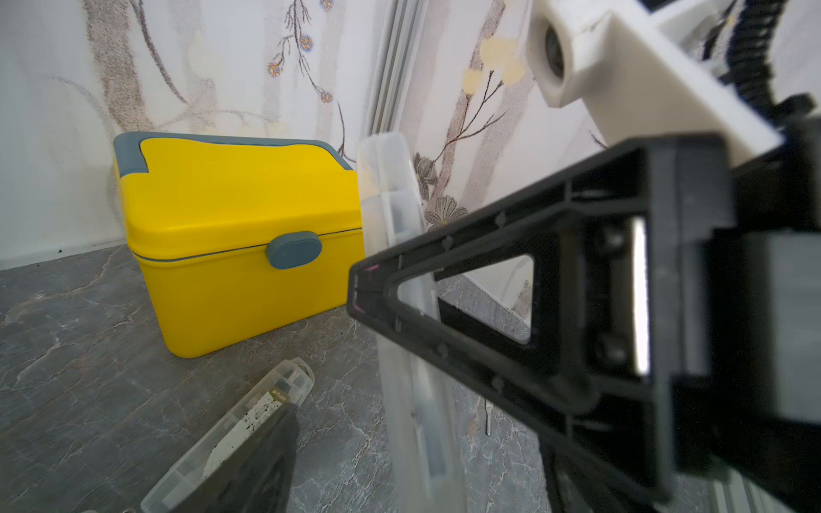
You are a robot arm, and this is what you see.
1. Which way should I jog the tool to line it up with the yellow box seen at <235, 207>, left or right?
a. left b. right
a
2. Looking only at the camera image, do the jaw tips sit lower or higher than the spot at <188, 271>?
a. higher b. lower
b
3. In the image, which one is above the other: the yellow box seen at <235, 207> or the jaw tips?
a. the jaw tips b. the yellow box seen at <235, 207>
b
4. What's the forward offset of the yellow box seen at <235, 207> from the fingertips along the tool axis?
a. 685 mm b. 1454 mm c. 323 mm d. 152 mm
d
